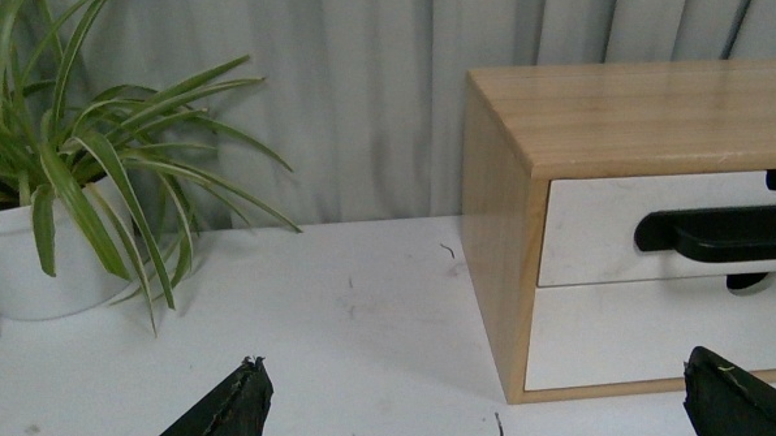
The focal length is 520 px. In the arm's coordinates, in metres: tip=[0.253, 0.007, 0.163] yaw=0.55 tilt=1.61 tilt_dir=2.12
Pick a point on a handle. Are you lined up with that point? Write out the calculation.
Handle: at (741, 232)
Where the gripper would land if it went straight down: below the picture
Offset right in the picture ≈ 0.198 m
Offset up in the picture ≈ 0.207 m
Picture right, in the arm's axes = (cos(yaw), sin(yaw)) = (cos(0.55), sin(0.55)) = (0.853, 0.523)
Picture up, in the arm's axes = (-sin(yaw), cos(yaw)) = (-0.523, 0.853)
Move = offset right * picture right + offset up * picture up = 0.198 * (0.853, 0.523) + 0.207 * (-0.523, 0.853) = (0.061, 0.280) m
Target = tip + move = (0.253, 0.007) + (0.061, 0.280) = (0.314, 0.287) m
Length of the move = sqrt(0.061^2 + 0.280^2) = 0.287 m
Lined up (within 0.02 m)? 0.287 >= 0.02, so no
